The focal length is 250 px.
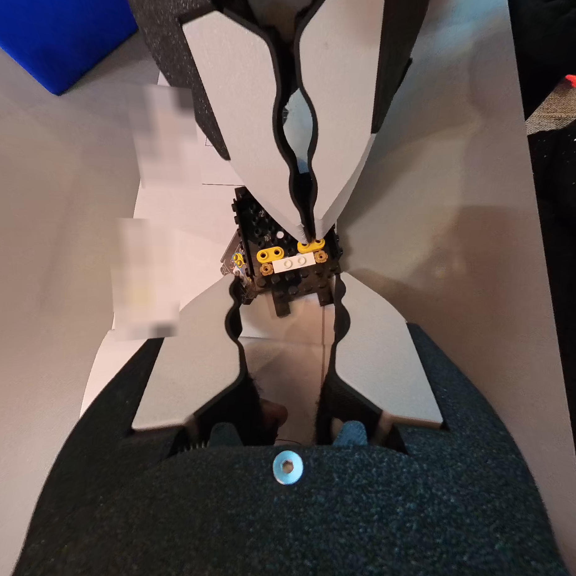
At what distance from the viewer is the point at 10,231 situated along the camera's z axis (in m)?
0.162

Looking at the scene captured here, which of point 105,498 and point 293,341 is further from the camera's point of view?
point 293,341

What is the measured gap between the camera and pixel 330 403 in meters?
0.076

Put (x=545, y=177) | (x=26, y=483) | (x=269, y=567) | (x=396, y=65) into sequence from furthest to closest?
(x=545, y=177) > (x=26, y=483) > (x=396, y=65) > (x=269, y=567)

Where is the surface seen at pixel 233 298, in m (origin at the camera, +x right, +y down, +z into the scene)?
(-0.023, 0.005, 0.107)

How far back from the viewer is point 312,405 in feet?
0.439

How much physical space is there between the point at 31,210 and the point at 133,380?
172 mm

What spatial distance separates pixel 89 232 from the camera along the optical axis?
0.528 feet

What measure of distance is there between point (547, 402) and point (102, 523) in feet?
0.632

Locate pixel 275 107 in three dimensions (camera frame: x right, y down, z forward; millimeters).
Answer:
(-5, -66, 94)

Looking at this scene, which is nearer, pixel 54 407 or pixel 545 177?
pixel 54 407

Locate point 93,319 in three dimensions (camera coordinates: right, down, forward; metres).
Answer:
(-0.115, 0.019, 0.148)

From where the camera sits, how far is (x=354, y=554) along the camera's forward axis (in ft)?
0.127

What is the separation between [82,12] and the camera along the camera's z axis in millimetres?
166

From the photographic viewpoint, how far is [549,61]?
229mm

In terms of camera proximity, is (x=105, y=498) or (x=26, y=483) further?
(x=26, y=483)

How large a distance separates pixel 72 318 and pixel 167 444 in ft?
0.450

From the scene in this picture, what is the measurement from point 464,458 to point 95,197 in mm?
221

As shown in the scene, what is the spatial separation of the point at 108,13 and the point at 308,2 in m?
0.178

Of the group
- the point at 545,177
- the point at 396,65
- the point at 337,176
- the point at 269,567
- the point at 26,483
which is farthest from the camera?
the point at 545,177

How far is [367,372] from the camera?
0.073 meters

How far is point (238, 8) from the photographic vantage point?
8.5 centimetres

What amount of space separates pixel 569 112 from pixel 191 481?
161.5 cm
